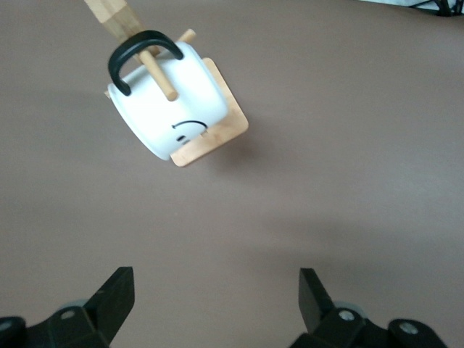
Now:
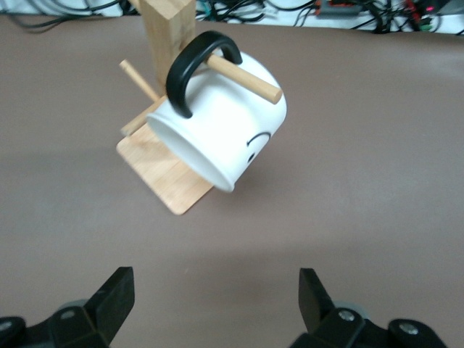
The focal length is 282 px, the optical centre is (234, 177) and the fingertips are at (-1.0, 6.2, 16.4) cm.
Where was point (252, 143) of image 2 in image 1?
[180, 127]
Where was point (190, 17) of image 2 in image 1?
[128, 19]
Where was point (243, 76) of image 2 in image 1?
[155, 75]
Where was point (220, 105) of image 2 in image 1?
[154, 91]
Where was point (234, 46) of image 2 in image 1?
[170, 43]
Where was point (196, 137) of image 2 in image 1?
[128, 114]
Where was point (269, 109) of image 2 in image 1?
[200, 101]
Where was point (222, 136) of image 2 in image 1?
[151, 117]
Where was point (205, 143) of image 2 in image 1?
[136, 119]
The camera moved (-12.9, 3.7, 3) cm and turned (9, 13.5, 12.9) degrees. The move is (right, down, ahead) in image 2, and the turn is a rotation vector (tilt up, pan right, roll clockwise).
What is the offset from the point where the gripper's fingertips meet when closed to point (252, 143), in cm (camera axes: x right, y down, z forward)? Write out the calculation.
Match in image 1: (180, 127)
Lens distortion: small
With the camera's turn undone = (180, 127) rotated by (-9, -13.5, -12.9) degrees = (102, 191)
Shift in x = 102 − 252 = -150 px
Pixels from centre = 102 − 234 = -132 px
Depth = (focal length × move right − pixels from centre × move ahead) ÷ shift = (282 × (-12.9) − (-132) × 3) ÷ (-150) = (-3637.8 − (-396)) ÷ (-150) = -3241.8 ÷ (-150) = 21.6 cm
Right of the camera = (x − centre x) × depth ÷ focal length = (252 − 234) × 21.6 ÷ 282 = 1.4 cm
Down from the camera = (y − centre y) × depth ÷ focal length = (143 − 177) × 21.6 ÷ 282 = -2.6 cm
From the fingertips = (right, down, depth) − fingertips = (1.4, -2.6, 21.6) − (-1.0, 6.2, 16.4) = (2.4, -8.8, 5.2) cm
Between the fingers? no
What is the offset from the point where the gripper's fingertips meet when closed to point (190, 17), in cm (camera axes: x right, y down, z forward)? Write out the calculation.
Match in image 1: (128, 19)
Lens distortion: small
With the camera's turn undone = (128, 19) rotated by (-9, -13.5, -12.9) degrees = (23, 92)
Shift in x = 23 − 190 = -167 px
Pixels from centre = 23 − 234 = -211 px
Depth = (focal length × move right − pixels from centre × move ahead) ÷ shift = (282 × (-12.9) − (-211) × 3) ÷ (-167) = (-3637.8 − (-633)) ÷ (-167) = -3004.8 ÷ (-167) = 18.0 cm
Right of the camera = (x − centre x) × depth ÷ focal length = (190 − 234) × 18.0 ÷ 282 = -2.8 cm
Down from the camera = (y − centre y) × depth ÷ focal length = (17 − 177) × 18.0 ÷ 282 = -10.2 cm
From the fingertips = (right, down, depth) − fingertips = (-2.8, -10.2, 18.0) − (-1.0, 6.2, 16.4) = (-1.8, -16.4, 1.6) cm
Between the fingers? no
